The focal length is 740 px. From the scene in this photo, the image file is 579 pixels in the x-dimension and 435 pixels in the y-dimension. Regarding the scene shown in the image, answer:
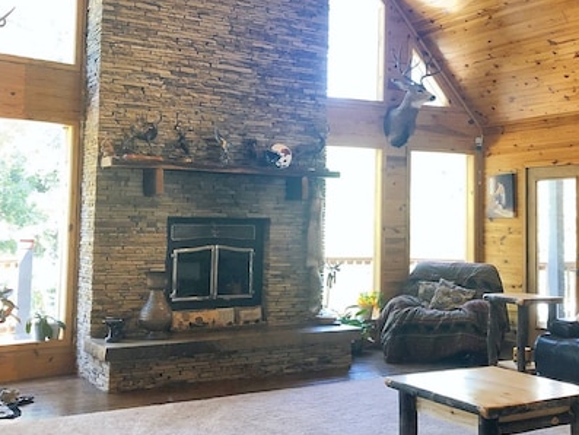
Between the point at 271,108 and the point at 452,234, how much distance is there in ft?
10.2

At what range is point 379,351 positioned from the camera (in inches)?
295

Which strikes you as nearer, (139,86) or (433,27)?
(139,86)

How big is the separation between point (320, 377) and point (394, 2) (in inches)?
168

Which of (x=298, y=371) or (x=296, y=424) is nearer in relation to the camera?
(x=296, y=424)

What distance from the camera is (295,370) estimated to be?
6516 mm

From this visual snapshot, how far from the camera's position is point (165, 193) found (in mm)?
6358

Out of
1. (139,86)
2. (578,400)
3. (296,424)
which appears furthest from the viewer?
(139,86)

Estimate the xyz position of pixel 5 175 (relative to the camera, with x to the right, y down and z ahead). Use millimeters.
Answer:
(-2368, -354, 6317)

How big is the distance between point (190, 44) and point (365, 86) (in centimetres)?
246

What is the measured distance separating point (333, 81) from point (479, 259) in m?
2.76

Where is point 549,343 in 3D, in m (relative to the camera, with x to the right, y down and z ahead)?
(2.00, 0.97, 5.64)

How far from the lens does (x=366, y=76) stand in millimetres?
8172

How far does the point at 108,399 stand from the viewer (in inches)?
219

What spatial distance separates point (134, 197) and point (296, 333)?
5.87 ft

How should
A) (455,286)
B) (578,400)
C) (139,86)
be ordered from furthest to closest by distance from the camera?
1. (455,286)
2. (139,86)
3. (578,400)

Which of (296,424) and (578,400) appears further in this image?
(296,424)

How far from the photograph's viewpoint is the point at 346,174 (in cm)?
809

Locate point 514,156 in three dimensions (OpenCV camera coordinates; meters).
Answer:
(2.59, -0.70, 8.35)

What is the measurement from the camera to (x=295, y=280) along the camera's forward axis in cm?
689

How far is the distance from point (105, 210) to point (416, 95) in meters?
3.48

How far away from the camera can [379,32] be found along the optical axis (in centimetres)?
815

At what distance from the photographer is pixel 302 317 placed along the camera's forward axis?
22.6 feet
